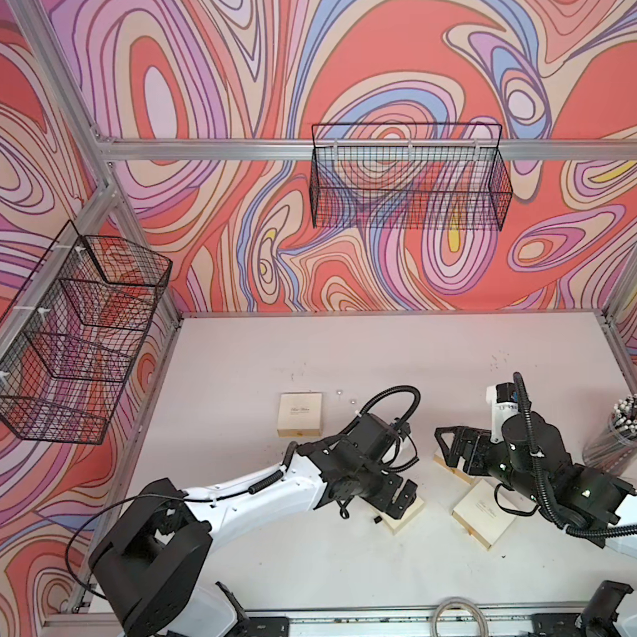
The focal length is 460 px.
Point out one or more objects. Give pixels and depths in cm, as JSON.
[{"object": "coiled clear cable", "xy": [476, 609], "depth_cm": 76.2}, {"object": "cup of pencils", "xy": [632, 424], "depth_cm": 80.6}]
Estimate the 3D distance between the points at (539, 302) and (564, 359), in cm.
19.3
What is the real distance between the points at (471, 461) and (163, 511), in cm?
41.7
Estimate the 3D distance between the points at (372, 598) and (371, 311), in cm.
72.0
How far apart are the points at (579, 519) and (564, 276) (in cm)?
79.5
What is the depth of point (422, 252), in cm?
112.7
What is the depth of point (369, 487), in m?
0.72
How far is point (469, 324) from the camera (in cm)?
120.9
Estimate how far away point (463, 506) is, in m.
0.86
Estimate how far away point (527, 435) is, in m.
0.55
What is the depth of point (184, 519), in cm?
46.6
